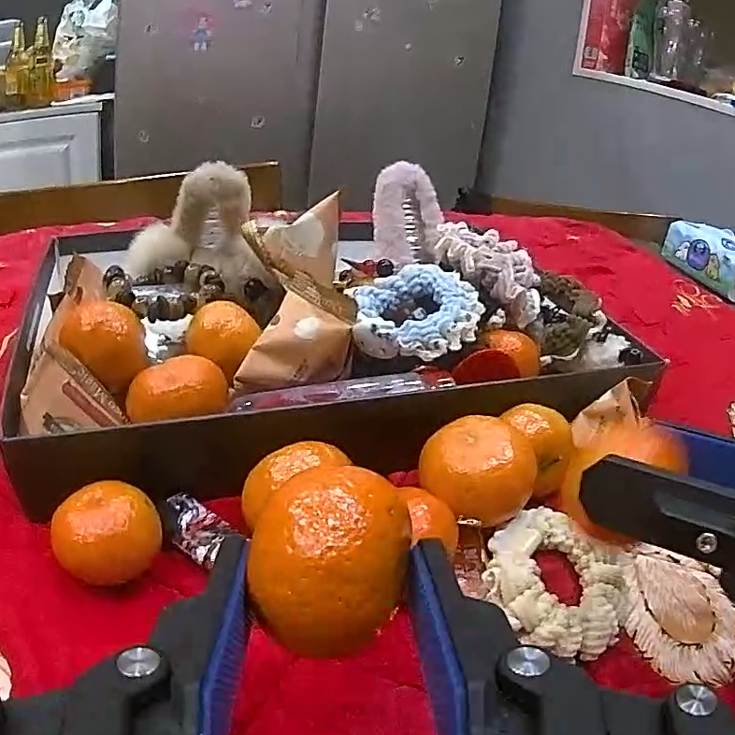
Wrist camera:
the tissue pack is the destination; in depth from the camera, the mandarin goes farther
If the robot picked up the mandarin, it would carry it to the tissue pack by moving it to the right in the frame.
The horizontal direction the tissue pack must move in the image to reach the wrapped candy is left.
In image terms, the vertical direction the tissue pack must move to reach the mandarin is down.
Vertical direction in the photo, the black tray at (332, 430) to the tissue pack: up.
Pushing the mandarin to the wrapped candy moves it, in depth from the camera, farther
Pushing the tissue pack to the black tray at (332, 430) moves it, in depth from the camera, closer
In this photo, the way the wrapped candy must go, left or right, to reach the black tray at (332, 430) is right.
